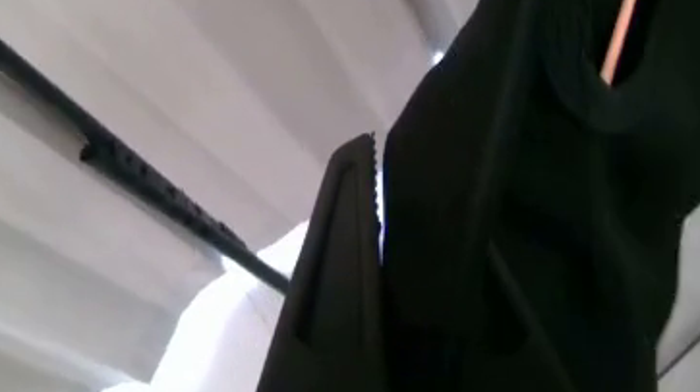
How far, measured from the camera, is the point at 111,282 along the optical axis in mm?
1206

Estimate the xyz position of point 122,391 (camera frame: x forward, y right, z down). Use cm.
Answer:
(126.4, -46.2, 39.5)

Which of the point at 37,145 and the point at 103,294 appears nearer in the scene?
the point at 37,145

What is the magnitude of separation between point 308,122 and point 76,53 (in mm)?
438

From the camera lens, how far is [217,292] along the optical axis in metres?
1.296

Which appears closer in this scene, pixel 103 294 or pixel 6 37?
pixel 6 37

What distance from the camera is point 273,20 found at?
1.023 meters

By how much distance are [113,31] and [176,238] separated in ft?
1.523

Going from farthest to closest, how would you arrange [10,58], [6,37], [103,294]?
1. [103,294]
2. [6,37]
3. [10,58]

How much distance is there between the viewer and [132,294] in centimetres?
125.3

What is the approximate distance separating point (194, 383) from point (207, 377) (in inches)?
1.17

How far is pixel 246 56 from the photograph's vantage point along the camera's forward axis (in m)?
1.033

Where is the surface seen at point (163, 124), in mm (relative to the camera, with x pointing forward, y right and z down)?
(1056, -320, -122)

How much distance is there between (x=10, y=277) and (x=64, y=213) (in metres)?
0.149

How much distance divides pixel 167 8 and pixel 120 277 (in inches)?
21.93

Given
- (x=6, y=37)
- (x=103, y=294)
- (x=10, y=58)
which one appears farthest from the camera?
(x=103, y=294)

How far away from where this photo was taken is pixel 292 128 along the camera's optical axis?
1.178 meters

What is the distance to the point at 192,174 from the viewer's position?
1.152 m

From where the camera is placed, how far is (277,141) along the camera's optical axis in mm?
1188

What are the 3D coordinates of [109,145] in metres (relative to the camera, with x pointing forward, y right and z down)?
(0.584, -0.229, -0.048)

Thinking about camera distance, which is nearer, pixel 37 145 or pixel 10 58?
pixel 10 58

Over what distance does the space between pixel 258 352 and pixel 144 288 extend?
27.0 centimetres

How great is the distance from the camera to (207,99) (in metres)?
1.060
